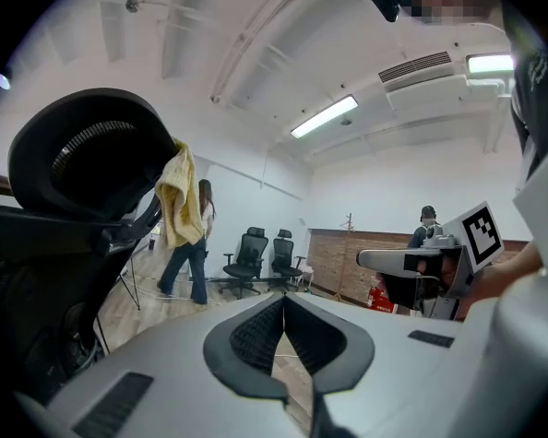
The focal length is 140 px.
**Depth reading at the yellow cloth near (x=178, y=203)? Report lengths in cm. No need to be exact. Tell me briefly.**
Roughly 18 centimeters from the viewpoint.

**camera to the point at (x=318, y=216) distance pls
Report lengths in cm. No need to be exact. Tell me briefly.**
I'd say 335 centimeters.

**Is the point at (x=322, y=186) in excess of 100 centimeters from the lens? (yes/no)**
yes

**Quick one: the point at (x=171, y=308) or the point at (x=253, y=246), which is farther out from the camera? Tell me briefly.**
The point at (x=253, y=246) lies farther out.

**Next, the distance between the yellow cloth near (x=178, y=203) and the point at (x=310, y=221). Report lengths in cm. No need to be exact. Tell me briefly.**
350 centimeters

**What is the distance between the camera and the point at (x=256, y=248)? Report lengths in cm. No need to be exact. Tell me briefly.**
The point at (x=256, y=248) sits about 244 centimeters away.

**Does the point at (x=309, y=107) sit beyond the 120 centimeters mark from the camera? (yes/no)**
yes

